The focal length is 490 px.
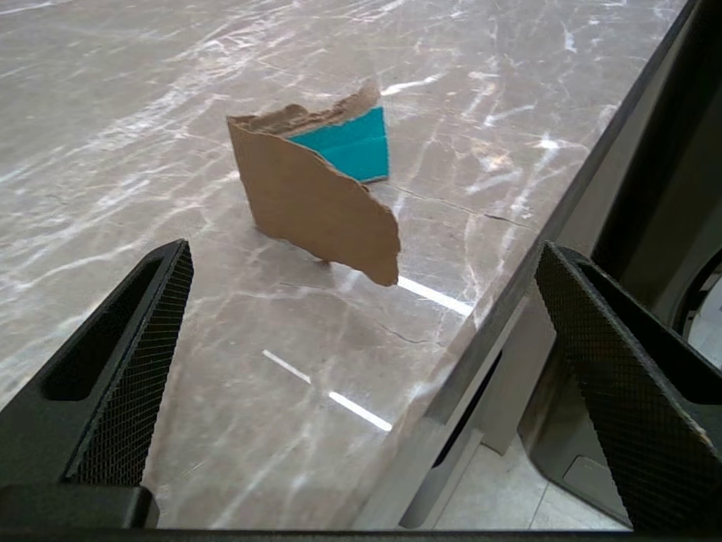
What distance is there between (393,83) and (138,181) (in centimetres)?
15.1

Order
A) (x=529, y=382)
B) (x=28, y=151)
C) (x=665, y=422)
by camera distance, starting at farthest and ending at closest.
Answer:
(x=529, y=382)
(x=28, y=151)
(x=665, y=422)

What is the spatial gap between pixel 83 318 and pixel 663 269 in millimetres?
590

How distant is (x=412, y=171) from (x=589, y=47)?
16.2cm

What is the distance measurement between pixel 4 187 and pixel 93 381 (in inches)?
6.90

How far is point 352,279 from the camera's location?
16.2cm

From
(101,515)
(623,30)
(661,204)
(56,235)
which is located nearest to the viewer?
(101,515)

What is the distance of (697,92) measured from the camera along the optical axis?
0.44 metres

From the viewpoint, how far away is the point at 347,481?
0.371ft

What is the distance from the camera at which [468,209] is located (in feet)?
0.62

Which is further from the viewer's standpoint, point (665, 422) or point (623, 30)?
point (623, 30)

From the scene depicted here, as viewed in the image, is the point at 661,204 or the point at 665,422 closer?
the point at 665,422

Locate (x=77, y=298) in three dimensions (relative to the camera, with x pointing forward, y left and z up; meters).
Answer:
(0.156, 0.096, -0.009)

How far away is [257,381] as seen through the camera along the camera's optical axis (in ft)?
0.44

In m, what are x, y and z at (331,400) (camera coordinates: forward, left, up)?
(0.129, 0.008, -0.035)

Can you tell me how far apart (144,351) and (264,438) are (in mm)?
46

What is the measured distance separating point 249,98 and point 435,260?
0.16 metres

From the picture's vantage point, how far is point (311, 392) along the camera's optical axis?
0.430ft

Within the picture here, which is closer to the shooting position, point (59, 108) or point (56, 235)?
point (56, 235)

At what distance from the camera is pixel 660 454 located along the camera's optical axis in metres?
0.08

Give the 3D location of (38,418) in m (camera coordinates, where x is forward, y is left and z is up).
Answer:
(0.066, 0.047, -0.022)

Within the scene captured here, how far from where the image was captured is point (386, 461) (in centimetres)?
11.6

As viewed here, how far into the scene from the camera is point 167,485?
0.11m
